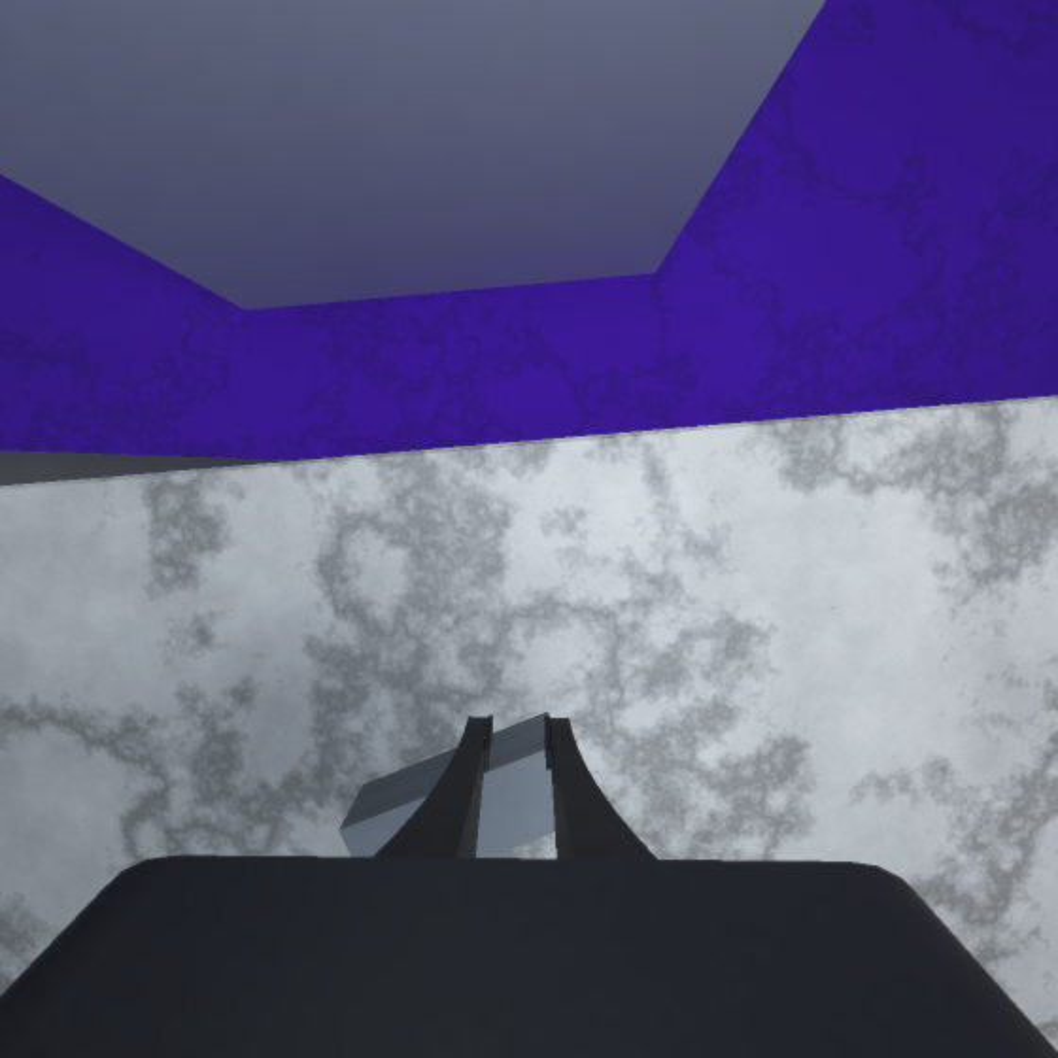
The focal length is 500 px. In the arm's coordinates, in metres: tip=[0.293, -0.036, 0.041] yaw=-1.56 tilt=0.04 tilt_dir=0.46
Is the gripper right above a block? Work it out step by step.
Block: at (503, 807)
Spot straight below the gripper: (524, 611)
Offset right in the picture ≈ -0.008 m
Offset up in the picture ≈ -0.077 m
Picture right, in the arm's axes = (cos(yaw), sin(yaw)) = (cos(-1.56), sin(-1.56)) = (0.011, -1.000)
Picture up, in the arm's axes = (-sin(yaw), cos(yaw)) = (1.000, 0.011)
Move = offset right × picture right + offset up × picture up = -0.008 × (0.011, -1.000) + (-0.077) × (1.000, 0.011) = (-0.077, 0.007) m
New position = tip + move = (0.293, -0.036) + (-0.077, 0.007) = (0.216, -0.029) m
Distance to move = √((-0.077)² + 0.007²) = 0.077 m
Lined up (within 0.02 m)? 0.077 ≥ 0.02, so no
